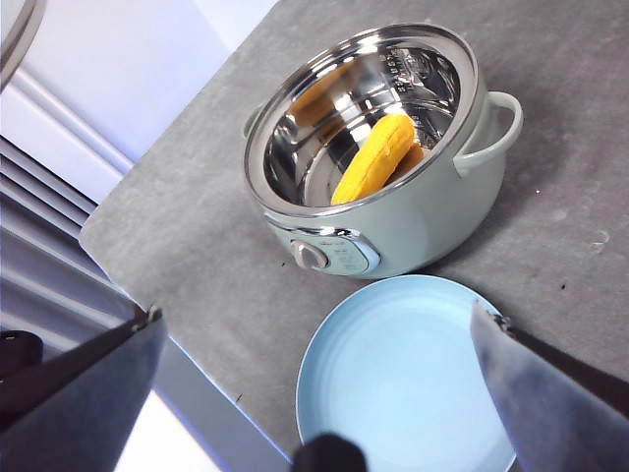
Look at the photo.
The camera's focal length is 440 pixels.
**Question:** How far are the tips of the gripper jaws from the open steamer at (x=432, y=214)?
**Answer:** 26.2 centimetres

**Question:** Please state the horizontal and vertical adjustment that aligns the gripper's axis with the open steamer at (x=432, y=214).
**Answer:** 9.4 centimetres to the right, 4.8 centimetres down

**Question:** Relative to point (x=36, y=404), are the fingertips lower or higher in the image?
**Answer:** higher

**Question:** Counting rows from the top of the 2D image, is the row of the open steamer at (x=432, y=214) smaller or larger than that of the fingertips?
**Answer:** smaller

